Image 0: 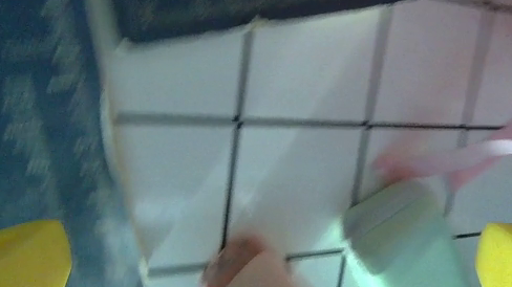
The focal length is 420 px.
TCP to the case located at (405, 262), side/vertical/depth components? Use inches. It needs 3.6 in to the right, 6.0 in down and 5.0 in forward.
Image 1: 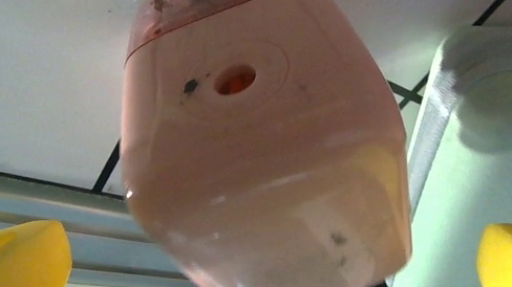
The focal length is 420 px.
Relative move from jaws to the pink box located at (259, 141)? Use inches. 0.1 in to the left, 1.3 in up and 0.3 in back to reach the pink box located at (259, 141).
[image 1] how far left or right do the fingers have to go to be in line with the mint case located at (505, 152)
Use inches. Close to 3.0 in to the right.
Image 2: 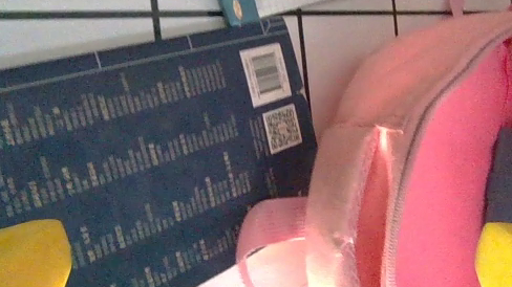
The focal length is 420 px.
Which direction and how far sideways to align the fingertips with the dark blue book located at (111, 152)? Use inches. I'd say 3.0 in to the left.
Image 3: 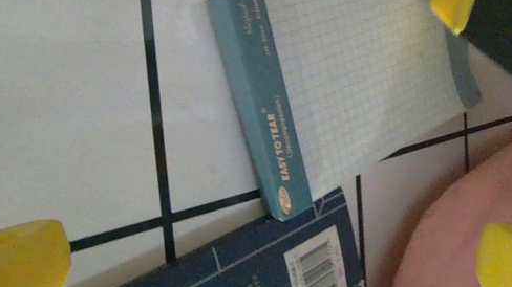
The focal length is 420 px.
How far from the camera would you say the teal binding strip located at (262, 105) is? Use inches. Roughly 6.2 in from the viewpoint.
